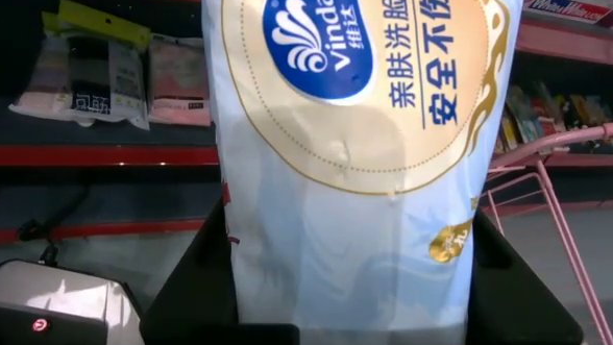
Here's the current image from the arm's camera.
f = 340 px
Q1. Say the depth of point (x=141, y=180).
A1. 39.8 inches

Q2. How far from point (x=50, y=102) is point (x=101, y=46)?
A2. 5.5 inches

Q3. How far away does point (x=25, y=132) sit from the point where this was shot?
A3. 24.4 inches

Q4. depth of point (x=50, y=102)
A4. 24.5 inches

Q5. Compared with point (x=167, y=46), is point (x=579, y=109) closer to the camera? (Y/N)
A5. N

